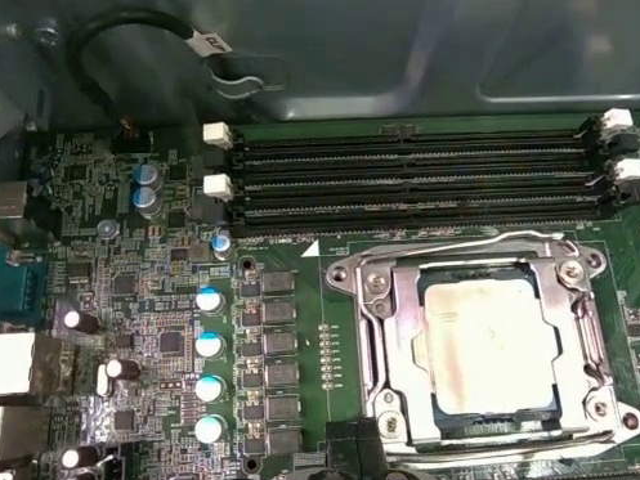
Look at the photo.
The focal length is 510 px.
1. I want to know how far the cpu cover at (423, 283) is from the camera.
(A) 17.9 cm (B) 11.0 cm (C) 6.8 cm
(A) 17.9 cm
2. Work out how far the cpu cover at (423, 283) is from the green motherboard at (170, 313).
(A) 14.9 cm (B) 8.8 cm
(B) 8.8 cm
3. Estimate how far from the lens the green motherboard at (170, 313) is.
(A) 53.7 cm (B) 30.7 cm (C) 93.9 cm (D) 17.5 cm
(D) 17.5 cm
